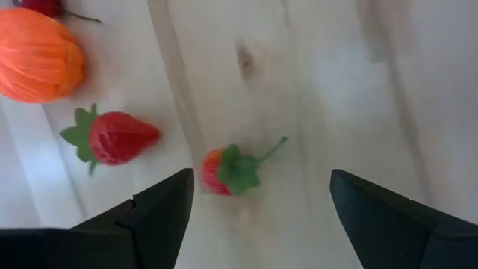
To drag a selection box from the center of the red berry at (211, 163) to the center of the orange toy fruit at (40, 51) in top-origin pixel coordinates, would the y displacement be positive or negative?
=> negative
The gripper is over the red berry and must go to the larger strawberry at (112, 137). Which way across the image should it move, left or right?
=> left
Suppose a gust pushed the larger strawberry at (112, 137) leftward in the camera's view. Would that bring it nearer to the red berry side to side?
=> no
